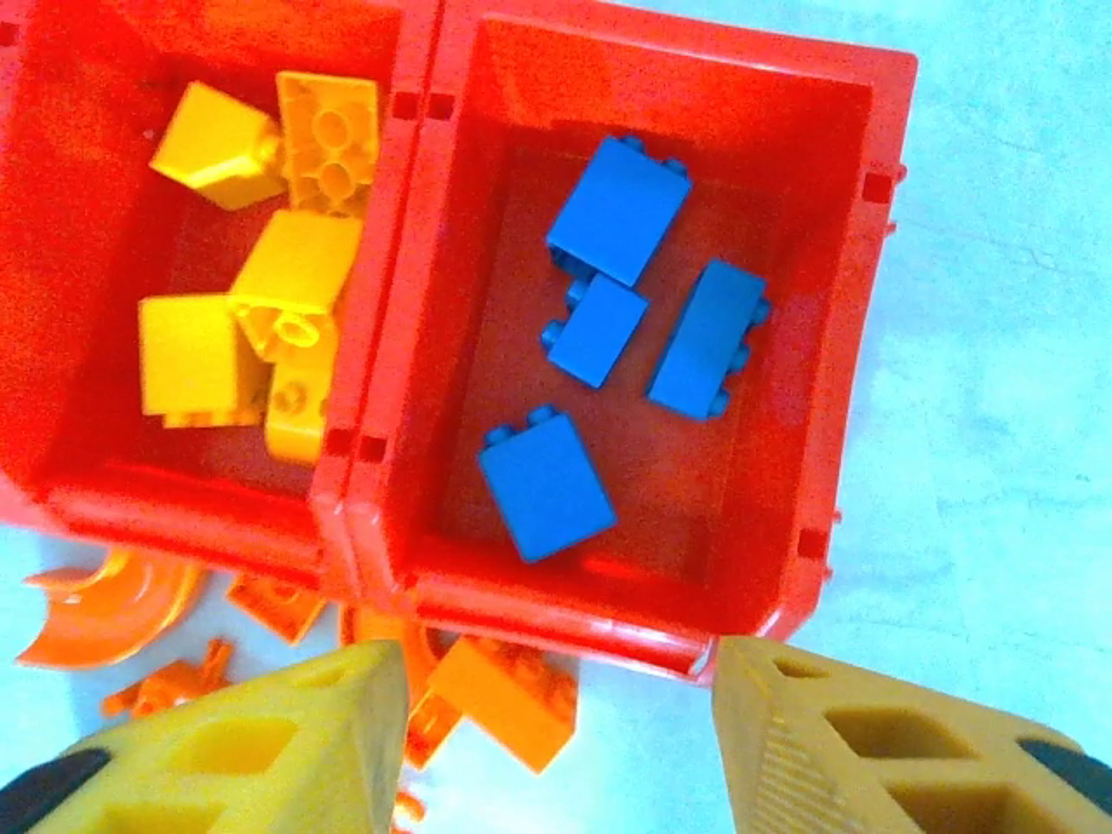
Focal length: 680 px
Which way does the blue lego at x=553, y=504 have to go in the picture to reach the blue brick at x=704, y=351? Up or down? up
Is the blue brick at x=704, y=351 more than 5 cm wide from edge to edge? no
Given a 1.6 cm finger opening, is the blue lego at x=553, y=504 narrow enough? no
